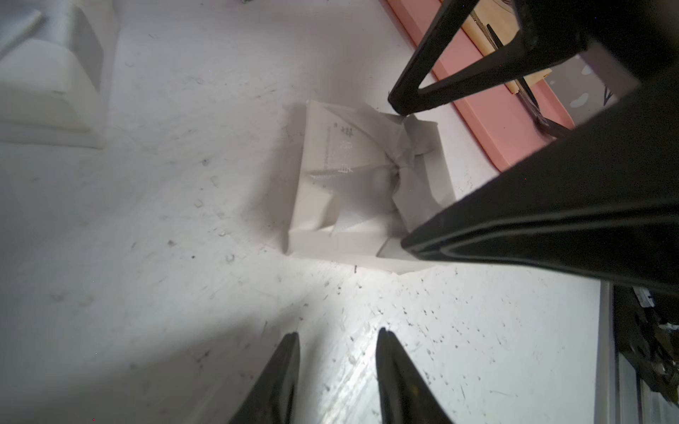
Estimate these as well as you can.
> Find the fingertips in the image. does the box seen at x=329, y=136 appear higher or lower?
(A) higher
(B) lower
A
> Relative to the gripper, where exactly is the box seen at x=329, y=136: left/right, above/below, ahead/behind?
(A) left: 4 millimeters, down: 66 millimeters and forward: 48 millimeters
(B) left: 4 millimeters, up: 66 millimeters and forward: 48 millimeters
B
